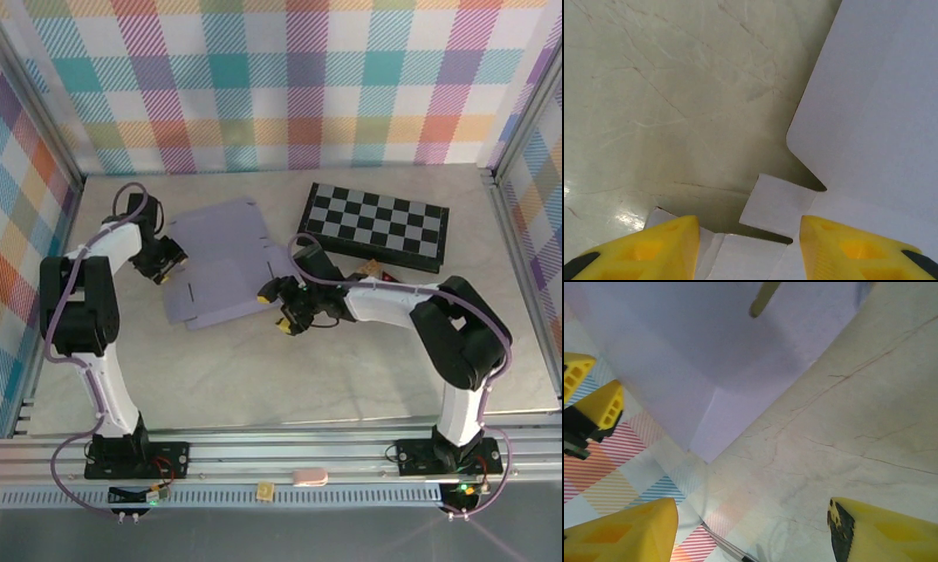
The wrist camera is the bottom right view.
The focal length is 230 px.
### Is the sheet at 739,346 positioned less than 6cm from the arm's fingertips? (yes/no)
No.

